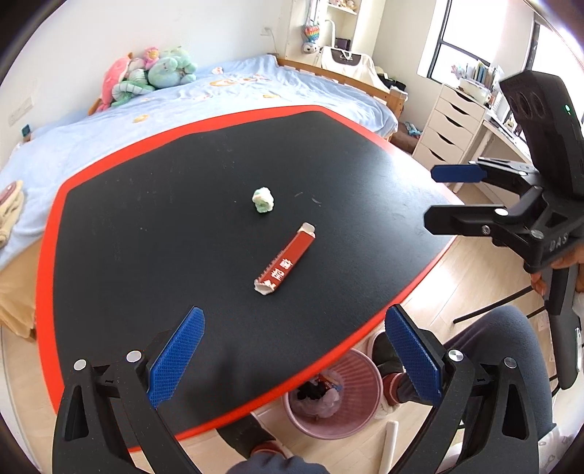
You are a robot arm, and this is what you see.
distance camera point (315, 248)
I'd say 24.8cm.
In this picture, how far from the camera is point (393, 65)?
About 149.4cm.
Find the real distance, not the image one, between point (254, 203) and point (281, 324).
roughly 14.6cm
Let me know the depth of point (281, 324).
The camera is 19.3cm from point (281, 324).
